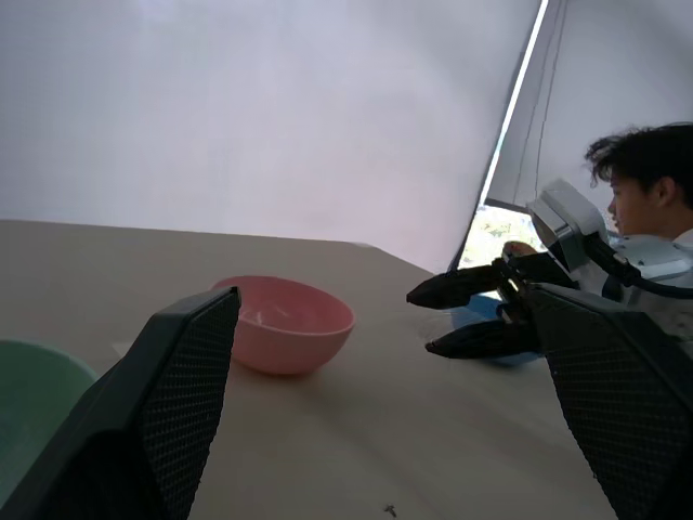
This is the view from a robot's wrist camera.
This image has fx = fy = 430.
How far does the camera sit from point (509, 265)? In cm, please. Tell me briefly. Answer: Point (509, 265) sits about 34.7 cm away.
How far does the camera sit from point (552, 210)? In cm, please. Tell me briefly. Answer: The depth is 29.8 cm.
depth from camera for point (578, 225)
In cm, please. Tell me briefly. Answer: About 27.9 cm from the camera.
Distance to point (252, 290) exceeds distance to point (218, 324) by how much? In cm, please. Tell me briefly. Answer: by 35.5 cm
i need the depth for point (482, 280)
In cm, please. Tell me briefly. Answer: Roughly 36.4 cm.
